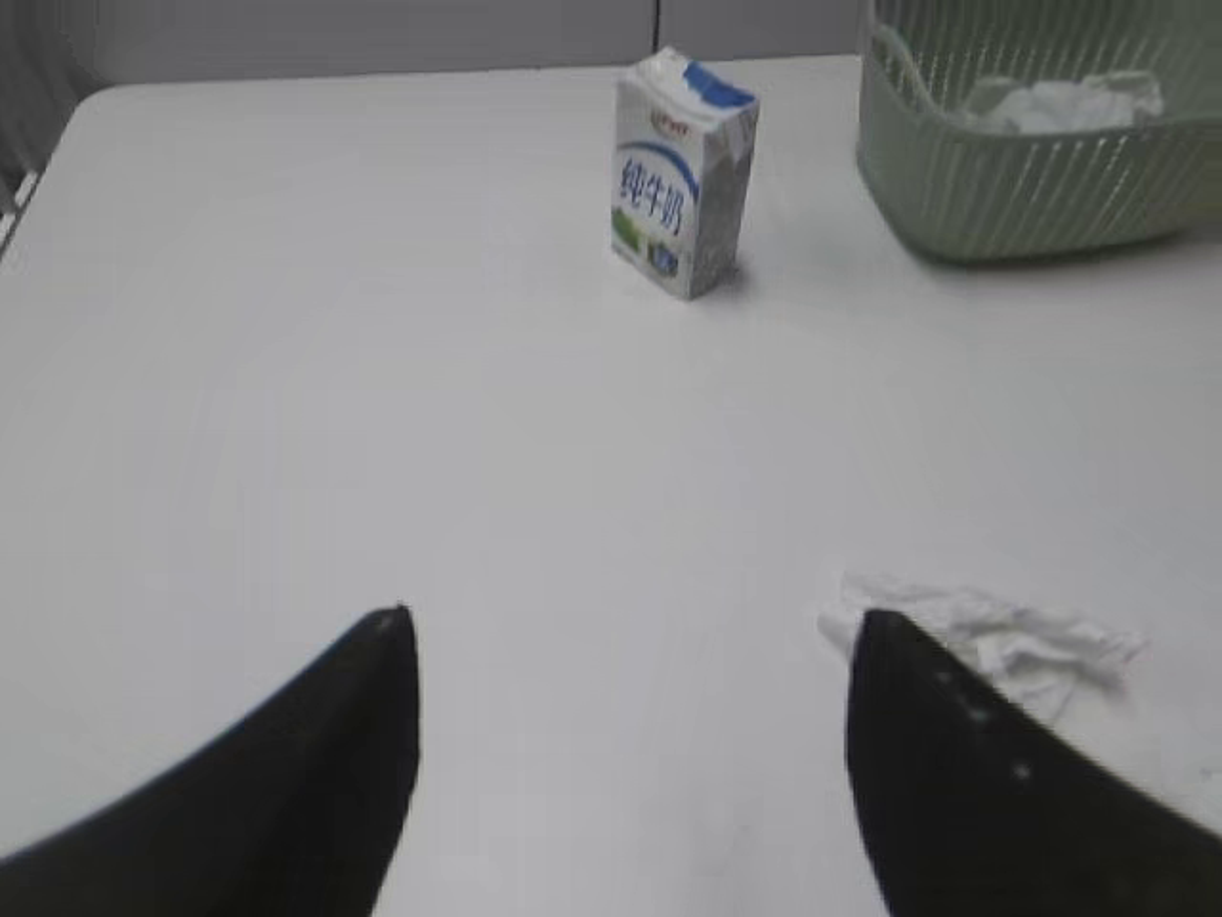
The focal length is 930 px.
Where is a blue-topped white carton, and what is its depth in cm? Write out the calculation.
Pixel: (684, 125)
Opposite edges: (663, 284), (693, 63)
Span in the image = √((693 - 663)² + (284 - 63)²) = 223 px
Actual span ≈ 11.1 cm
Distance from the camera = focal length · actual span / span in the image = 930 · 11.1 / 223 = 46.3 cm
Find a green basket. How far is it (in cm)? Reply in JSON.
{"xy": [965, 191], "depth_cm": 47.8}
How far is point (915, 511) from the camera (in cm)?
42.3
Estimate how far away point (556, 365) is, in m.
0.476
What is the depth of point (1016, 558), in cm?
40.8
